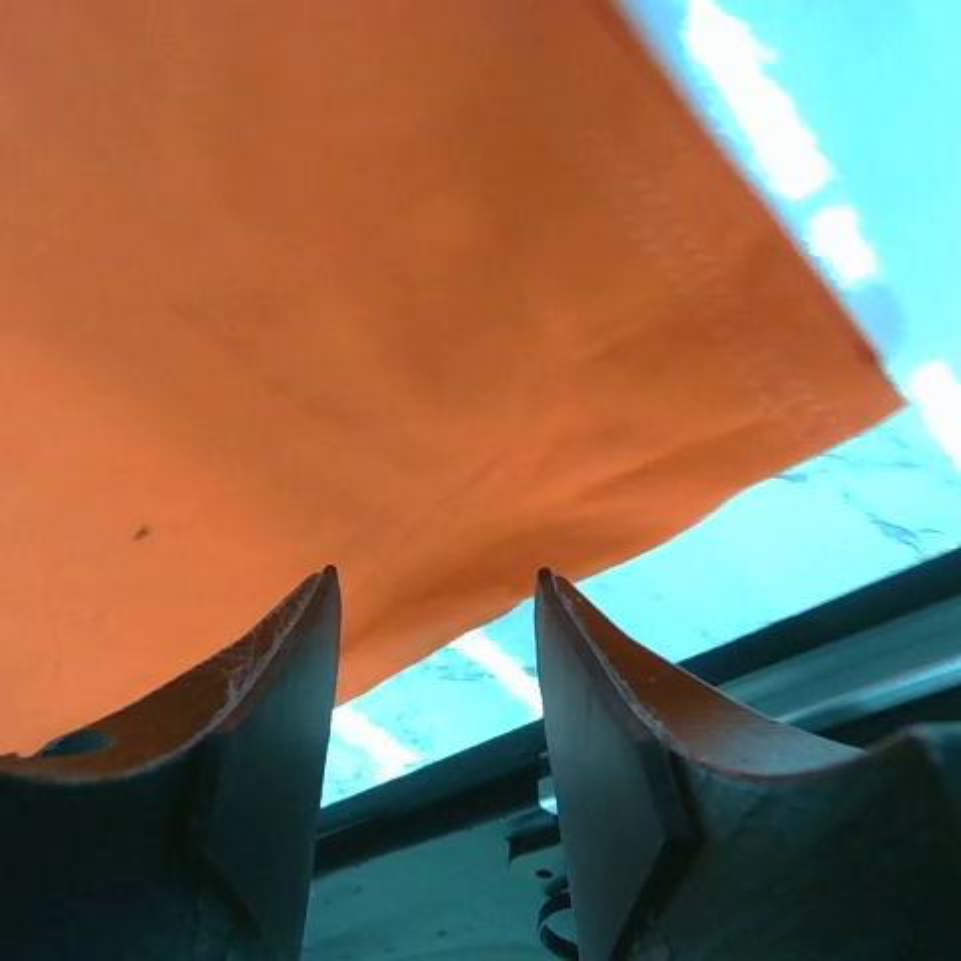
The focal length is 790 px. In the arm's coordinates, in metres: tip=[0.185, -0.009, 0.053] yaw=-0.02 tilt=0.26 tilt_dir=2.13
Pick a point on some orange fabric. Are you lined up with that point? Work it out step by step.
Orange fabric: pixel (211, 299)
Going straight down, the gripper lands at: (462, 456)
Gap right in the image ≈ -0.054 m
Gap up in the image ≈ 0.037 m
Image right, in the arm's axes = (cos(yaw), sin(yaw)) = (cos(-0.02), sin(-0.02)) = (1.000, -0.020)
Image up, in the arm's axes = (-sin(yaw), cos(yaw)) = (0.020, 1.000)
Move = gap right × image right + gap up × image up = -0.054 × (1.000, -0.020) + 0.037 × (0.020, 1.000) = (-0.053, 0.038) m
Target = tip + move = (0.185, -0.009) + (-0.053, 0.038) = (0.132, 0.029) m
Length of the move = √((-0.053)² + 0.038²) = 0.065 m
Lined up (within 0.02 m)? 0.065 ≥ 0.02, so no
